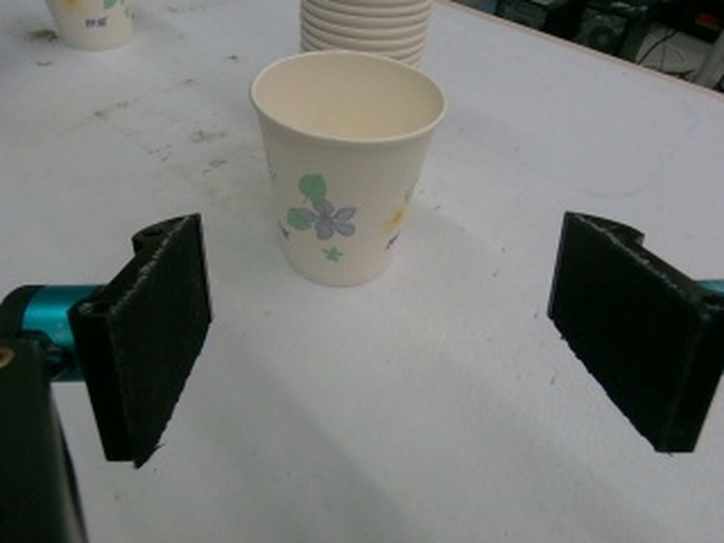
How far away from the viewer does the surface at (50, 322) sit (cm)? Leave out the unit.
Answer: 7.9
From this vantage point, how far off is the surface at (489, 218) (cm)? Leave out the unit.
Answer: 26.6
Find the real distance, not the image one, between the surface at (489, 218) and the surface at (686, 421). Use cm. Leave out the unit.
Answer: 19.5
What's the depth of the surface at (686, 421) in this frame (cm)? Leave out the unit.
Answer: 7.9
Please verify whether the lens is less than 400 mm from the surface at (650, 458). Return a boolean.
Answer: True
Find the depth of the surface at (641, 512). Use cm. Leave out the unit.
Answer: 16.5
